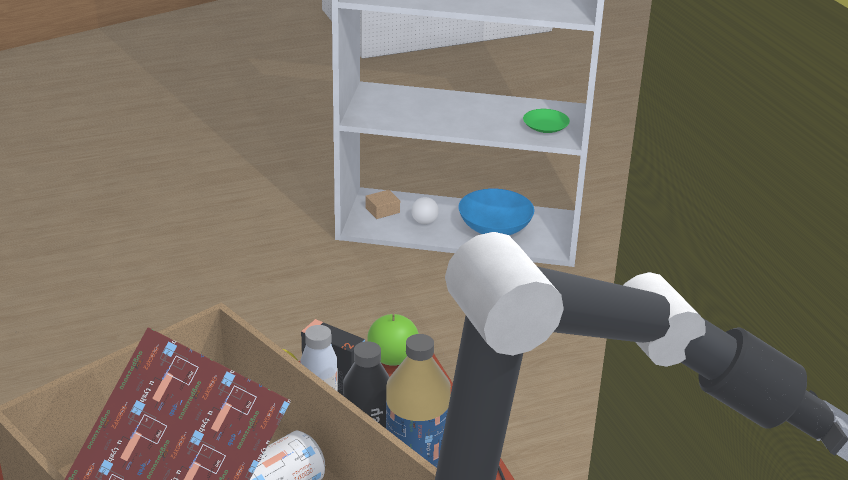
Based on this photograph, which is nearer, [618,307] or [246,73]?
[618,307]

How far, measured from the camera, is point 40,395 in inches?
54.32

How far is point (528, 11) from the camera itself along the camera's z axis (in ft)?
8.912

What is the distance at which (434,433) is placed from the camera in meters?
1.375

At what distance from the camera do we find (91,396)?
1432 mm

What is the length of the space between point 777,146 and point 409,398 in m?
0.480

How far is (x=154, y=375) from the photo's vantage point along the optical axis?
4.167 ft

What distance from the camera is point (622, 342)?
1.792 meters

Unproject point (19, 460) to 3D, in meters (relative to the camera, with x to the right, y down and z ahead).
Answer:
(-0.426, 0.232, 1.334)

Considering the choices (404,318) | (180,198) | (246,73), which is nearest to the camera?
(404,318)

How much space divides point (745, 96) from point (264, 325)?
1.584m

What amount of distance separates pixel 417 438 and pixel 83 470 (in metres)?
0.351

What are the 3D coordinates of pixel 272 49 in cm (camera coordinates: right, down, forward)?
(-47.4, -59.6, 396.3)

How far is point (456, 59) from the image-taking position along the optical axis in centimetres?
393.8

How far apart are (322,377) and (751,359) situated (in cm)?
55.1

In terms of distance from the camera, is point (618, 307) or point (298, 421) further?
point (298, 421)

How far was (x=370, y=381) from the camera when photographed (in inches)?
55.16
